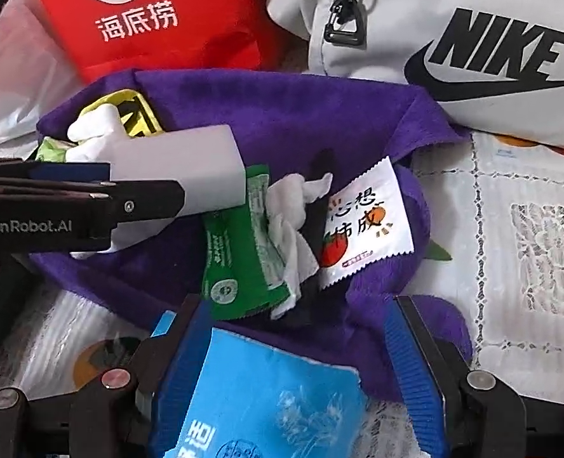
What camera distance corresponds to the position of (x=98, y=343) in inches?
8.80

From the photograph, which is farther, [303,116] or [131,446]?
[303,116]

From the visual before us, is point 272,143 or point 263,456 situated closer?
point 263,456

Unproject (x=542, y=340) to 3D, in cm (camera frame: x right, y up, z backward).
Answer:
(13.7, -6.2, -16.9)

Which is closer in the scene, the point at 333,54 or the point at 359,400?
the point at 359,400

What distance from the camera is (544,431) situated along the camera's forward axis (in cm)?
6.1

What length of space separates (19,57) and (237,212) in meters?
0.337

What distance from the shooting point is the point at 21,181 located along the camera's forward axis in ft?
0.435

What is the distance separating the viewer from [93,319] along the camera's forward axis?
0.235 meters

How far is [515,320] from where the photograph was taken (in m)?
0.180

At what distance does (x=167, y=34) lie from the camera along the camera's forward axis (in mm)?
320

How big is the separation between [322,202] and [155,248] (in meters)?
0.115

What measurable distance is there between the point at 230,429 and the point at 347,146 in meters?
0.209

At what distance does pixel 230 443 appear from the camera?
0.398ft

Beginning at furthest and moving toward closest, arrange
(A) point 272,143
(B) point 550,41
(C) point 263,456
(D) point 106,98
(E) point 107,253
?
(D) point 106,98 → (A) point 272,143 → (E) point 107,253 → (B) point 550,41 → (C) point 263,456

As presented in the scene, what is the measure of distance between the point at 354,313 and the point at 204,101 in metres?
0.247

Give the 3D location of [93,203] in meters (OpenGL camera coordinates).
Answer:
(-0.066, 0.008, -0.126)

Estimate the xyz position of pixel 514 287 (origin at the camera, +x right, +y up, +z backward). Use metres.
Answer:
(0.130, -0.035, -0.191)

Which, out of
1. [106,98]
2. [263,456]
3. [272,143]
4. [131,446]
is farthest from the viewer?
[106,98]

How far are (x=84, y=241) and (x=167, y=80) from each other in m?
0.260

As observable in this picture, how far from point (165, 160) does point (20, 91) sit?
0.285 metres

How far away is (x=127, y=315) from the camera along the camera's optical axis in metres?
0.217

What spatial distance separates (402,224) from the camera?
188mm
